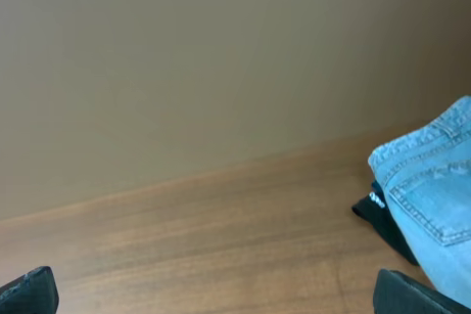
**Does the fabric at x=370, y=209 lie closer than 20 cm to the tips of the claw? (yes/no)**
no

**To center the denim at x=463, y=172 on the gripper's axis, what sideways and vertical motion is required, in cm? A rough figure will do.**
29 right, 10 down

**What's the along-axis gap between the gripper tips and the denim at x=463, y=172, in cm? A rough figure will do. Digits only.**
28

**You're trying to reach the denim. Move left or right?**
right

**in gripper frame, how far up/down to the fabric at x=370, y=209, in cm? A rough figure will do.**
17 down

